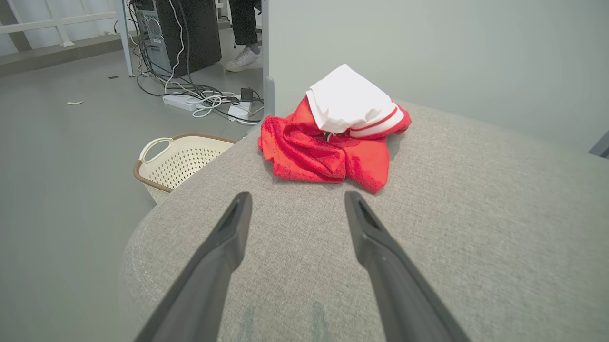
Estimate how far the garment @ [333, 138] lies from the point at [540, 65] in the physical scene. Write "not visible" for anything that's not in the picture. 63.4cm
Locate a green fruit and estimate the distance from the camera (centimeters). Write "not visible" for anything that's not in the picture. not visible
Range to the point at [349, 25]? 63.1cm
